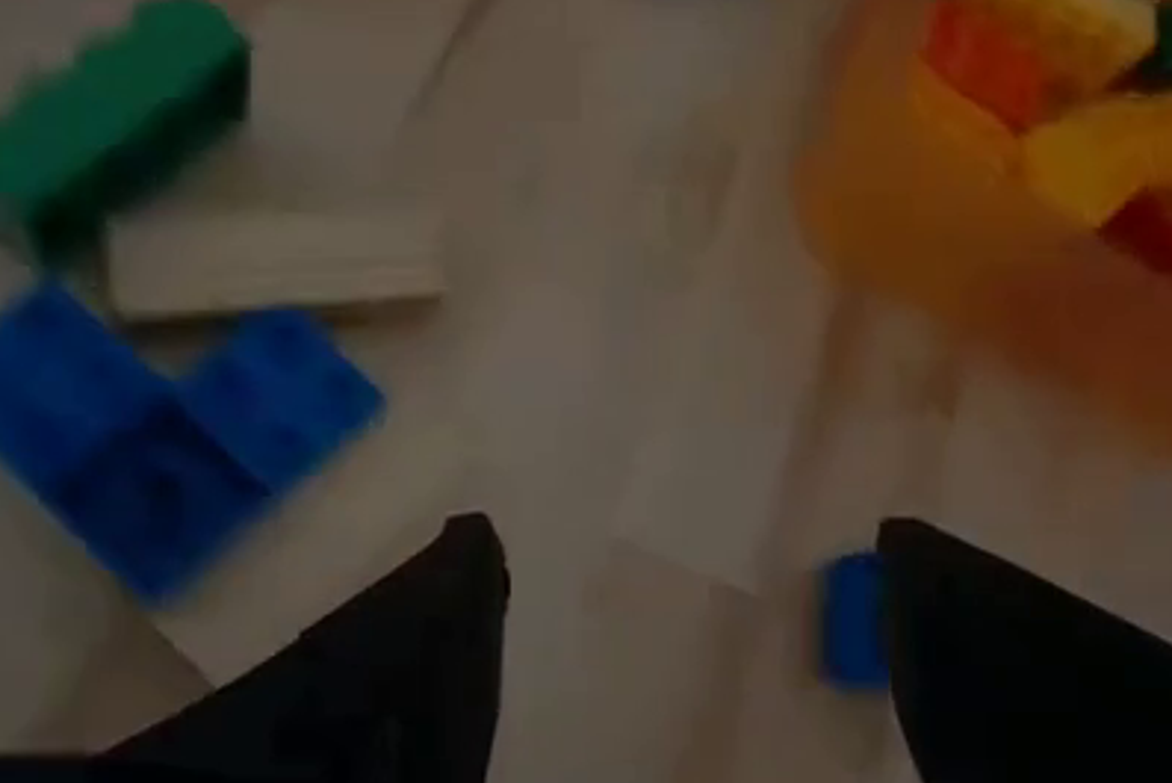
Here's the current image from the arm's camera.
If a scanner moves across this frame left to right, which of the small blue brick seen at 848,619 or the green brick seen at 98,113 gets scanned earlier? the green brick
Splitting the picture with one vertical line so the green brick seen at 98,113 and the small blue brick seen at 848,619 land on different sides, which side gets the green brick seen at 98,113: left or right? left
A puck slides from the tan block seen at 267,261 horizontally toward the right border of the image. Will it go over the image's central vertical line? yes
